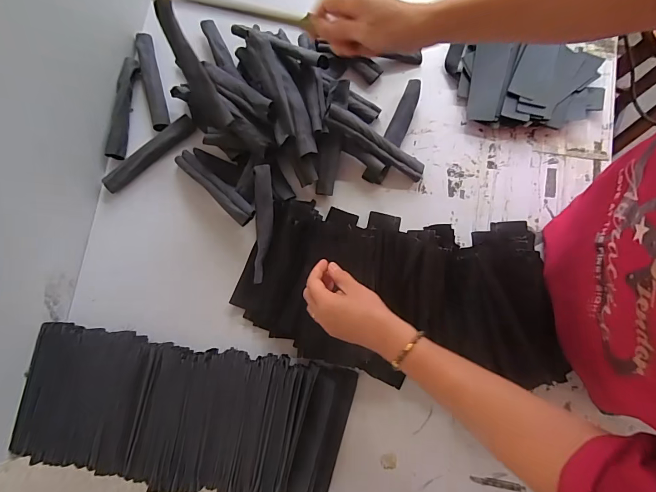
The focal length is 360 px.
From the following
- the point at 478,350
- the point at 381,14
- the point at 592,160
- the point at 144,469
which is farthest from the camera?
the point at 592,160

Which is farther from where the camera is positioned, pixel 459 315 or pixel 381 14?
pixel 459 315

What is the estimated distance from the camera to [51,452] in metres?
0.532

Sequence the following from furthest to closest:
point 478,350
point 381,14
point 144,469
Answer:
point 144,469, point 478,350, point 381,14

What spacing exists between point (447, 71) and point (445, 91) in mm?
35

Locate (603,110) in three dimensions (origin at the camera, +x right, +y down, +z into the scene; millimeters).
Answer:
(466, -229, 605)

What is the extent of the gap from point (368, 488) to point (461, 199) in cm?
48.3

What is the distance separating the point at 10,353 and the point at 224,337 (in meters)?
0.317

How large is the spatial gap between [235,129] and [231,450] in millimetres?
489

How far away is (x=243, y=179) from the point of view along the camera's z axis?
596 mm

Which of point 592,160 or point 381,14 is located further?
point 592,160

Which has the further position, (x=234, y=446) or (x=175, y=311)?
(x=175, y=311)

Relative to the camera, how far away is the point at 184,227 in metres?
0.647

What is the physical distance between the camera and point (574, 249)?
1.362 feet

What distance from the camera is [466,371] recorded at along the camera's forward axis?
1.241ft

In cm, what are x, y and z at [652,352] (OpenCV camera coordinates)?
(22.2, 7.3, 24.4)

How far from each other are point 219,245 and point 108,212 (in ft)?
0.682

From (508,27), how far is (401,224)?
309 mm

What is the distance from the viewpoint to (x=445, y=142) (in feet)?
2.047

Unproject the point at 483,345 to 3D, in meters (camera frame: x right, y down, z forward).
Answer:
(0.206, 0.132, 0.472)

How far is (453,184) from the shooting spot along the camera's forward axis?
2.009 feet

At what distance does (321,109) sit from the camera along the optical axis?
1.900ft

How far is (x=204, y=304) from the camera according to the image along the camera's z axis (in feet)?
2.031
